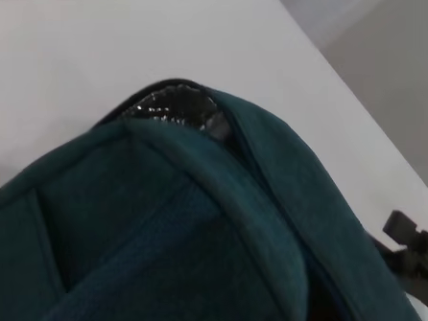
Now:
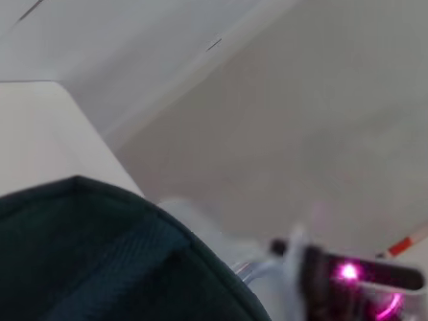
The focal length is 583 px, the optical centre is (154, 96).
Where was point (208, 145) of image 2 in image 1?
[415, 49]
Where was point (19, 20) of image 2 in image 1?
out of view
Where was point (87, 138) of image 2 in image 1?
[298, 39]
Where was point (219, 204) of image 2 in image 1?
[426, 112]
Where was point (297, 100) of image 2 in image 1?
out of view
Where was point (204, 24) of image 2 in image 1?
out of view
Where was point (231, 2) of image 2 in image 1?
out of view
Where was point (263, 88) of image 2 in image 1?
out of view
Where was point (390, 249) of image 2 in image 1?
out of view
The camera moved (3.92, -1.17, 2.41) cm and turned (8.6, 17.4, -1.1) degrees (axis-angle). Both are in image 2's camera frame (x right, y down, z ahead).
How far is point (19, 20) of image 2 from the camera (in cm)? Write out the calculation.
In image 1: out of view, so can't triangulate
Estimated depth ≈ 60.1 cm
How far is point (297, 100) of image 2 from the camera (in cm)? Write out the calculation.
In image 1: out of view, so can't triangulate
Estimated depth ≈ 169.4 cm
